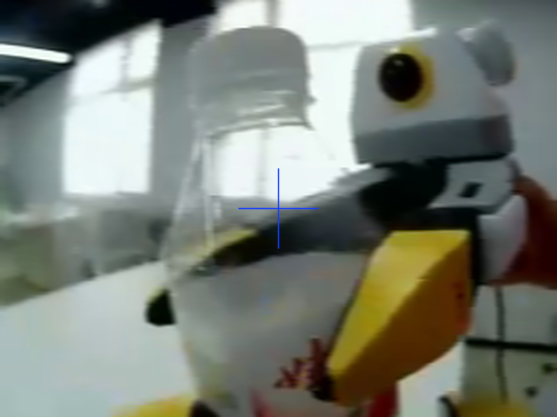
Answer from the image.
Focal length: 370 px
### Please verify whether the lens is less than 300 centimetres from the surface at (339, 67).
Yes.

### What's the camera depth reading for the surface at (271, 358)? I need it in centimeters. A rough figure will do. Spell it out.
Eight centimetres.

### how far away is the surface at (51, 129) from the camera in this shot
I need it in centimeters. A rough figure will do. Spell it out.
Four hundred twenty-seven centimetres.

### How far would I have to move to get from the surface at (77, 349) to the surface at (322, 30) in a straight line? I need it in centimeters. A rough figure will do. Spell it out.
Two hundred sixty-three centimetres.

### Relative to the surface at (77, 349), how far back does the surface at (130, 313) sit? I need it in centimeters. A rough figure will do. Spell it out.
Twenty-three centimetres.

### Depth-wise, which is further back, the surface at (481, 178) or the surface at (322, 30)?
The surface at (322, 30).

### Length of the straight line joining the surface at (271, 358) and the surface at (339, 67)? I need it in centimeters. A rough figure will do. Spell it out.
Two hundred seventy-two centimetres.

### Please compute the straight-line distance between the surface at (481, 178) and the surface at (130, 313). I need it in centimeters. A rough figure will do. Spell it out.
Ninety-eight centimetres.

